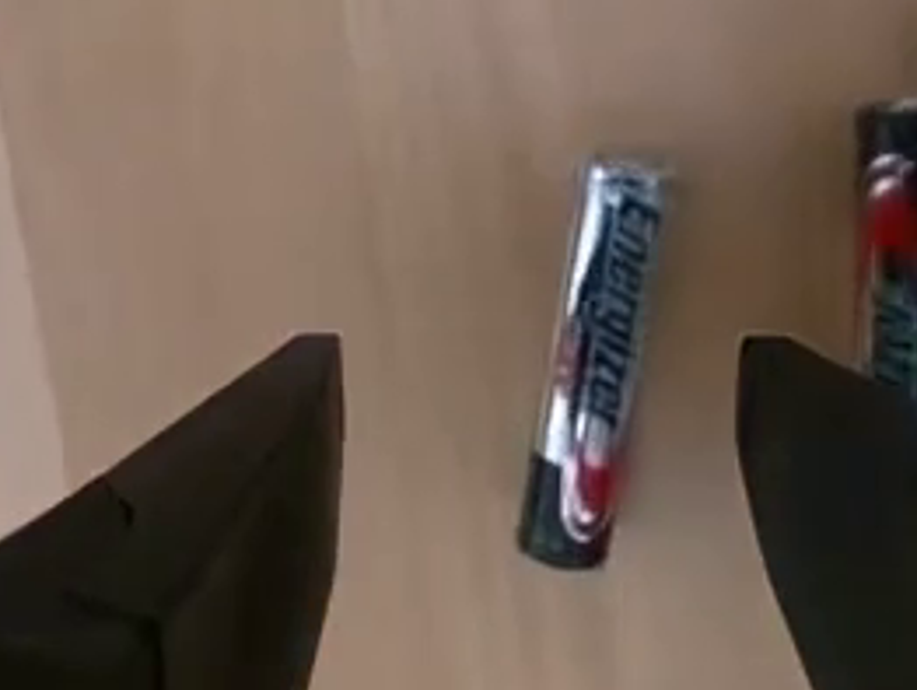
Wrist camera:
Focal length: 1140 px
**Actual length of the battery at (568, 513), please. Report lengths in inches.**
roughly 1.7 inches

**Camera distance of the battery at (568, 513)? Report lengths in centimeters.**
roughly 11.8 centimeters

